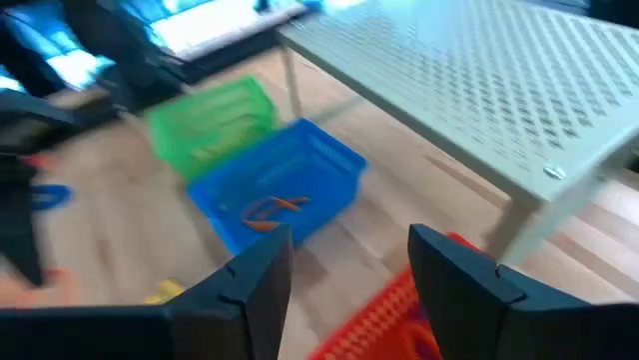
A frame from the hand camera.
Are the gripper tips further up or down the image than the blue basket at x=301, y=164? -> down
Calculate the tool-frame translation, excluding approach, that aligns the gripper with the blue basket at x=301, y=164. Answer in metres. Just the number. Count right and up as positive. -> -0.042, -0.068
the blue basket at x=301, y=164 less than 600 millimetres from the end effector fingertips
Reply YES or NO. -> YES
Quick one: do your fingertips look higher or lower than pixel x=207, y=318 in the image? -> higher
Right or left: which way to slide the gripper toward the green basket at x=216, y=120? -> left
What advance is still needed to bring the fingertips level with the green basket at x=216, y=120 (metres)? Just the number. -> 0.385
